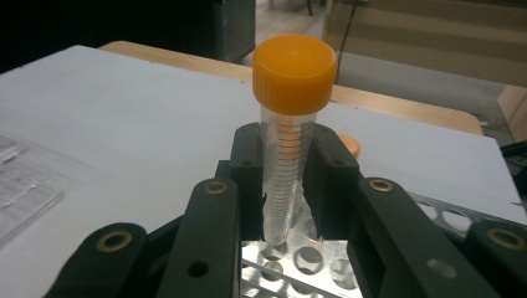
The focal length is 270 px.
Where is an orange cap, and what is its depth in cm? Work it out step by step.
Position in the image: (293, 58)
Edge pixels: (252, 75), (334, 75)
Size in pixels = 334 - 252 = 82 px
Real size ≈ 1.9 cm
Distance = focal length · real size / size in pixels = 270 · 1.9 / 82 = 6.3 cm
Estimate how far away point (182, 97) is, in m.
0.444
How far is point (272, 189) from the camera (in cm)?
9.4
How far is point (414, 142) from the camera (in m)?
0.376
